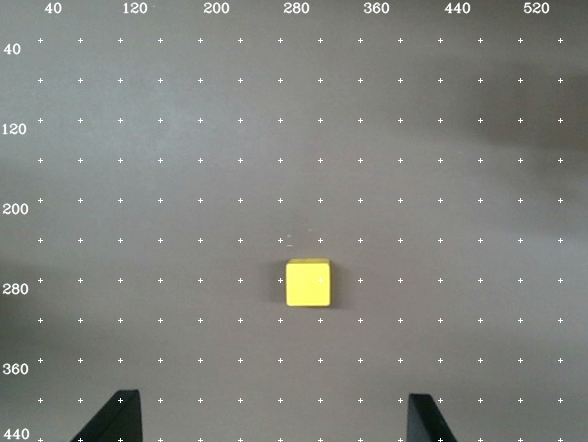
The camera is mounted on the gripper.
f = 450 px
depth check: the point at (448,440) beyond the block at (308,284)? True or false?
false
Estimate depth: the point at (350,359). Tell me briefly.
About 56.6 centimeters.
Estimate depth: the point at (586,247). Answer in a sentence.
The point at (586,247) sits about 53.4 centimeters away.
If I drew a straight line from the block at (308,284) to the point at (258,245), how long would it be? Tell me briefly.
Somewhere around 9.1 centimeters.
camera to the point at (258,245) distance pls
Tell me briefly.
57.2 centimeters.
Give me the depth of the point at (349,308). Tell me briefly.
Looks like 56.4 centimeters.
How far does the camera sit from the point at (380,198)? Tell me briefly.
Maybe 55.6 centimeters.
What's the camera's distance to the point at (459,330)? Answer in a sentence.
I'd estimate 55.1 centimeters.
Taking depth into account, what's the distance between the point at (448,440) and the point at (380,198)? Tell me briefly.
Roughly 45.6 centimeters.
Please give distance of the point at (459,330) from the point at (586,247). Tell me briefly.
About 18.2 centimeters, straight-line.
